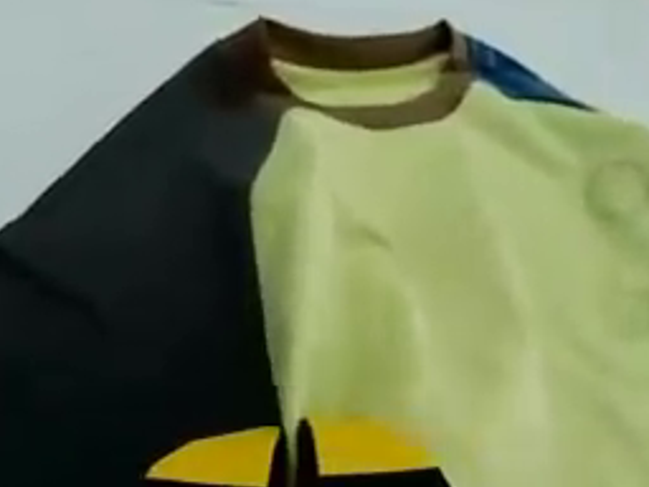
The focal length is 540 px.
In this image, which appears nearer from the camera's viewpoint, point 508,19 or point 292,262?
point 292,262

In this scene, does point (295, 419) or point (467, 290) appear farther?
point (467, 290)

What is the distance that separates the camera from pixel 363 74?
0.832 ft

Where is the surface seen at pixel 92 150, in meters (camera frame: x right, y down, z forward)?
(-0.083, -0.032, 0.177)

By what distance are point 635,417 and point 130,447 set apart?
5.97 inches

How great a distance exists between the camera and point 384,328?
0.464 feet

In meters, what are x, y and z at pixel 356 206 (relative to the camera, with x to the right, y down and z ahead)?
(0.011, -0.013, 0.185)

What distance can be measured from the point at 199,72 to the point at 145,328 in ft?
0.372

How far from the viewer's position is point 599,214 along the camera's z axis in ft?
0.708

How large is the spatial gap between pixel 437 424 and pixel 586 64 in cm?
36.1

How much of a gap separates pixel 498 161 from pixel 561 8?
369 millimetres

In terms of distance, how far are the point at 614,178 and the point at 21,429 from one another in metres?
0.248

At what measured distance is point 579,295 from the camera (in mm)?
184

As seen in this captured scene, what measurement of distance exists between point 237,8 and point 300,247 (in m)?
0.220

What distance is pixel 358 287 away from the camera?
150mm

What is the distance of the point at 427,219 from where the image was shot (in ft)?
0.626

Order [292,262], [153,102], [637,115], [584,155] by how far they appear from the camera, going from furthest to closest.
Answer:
[637,115], [584,155], [153,102], [292,262]

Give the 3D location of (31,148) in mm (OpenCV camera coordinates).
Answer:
(-115, -36, 188)

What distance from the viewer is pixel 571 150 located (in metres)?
0.237

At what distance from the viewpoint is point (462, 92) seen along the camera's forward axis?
26.6 cm

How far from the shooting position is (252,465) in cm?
8.8

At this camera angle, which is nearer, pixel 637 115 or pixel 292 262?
pixel 292 262

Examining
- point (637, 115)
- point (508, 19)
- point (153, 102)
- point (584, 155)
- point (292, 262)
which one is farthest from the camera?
point (508, 19)
